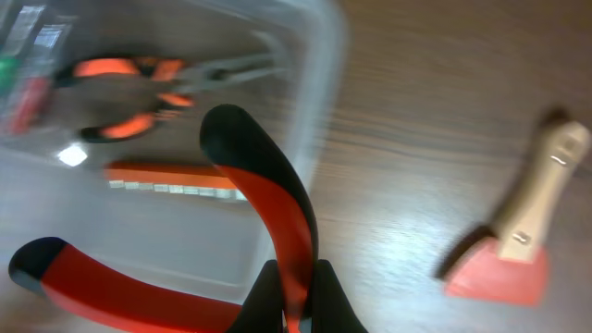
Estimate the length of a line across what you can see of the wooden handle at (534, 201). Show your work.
Real span: about 12.9 cm
Endpoints: (503, 258), (579, 123)
Span in pixels = sqrt((579 - 503)^2 + (258 - 123)^2) = 155 px
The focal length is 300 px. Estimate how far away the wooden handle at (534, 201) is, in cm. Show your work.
Depth = focal length * real span / span in pixels = 300 * 12.9 / 155 = 25.0 cm
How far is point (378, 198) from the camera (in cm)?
27.2
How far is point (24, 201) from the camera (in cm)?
27.6
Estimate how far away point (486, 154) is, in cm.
25.7
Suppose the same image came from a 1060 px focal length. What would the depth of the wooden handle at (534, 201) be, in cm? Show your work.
Depth = focal length * real span / span in pixels = 1060 * 12.9 / 155 = 88.2 cm
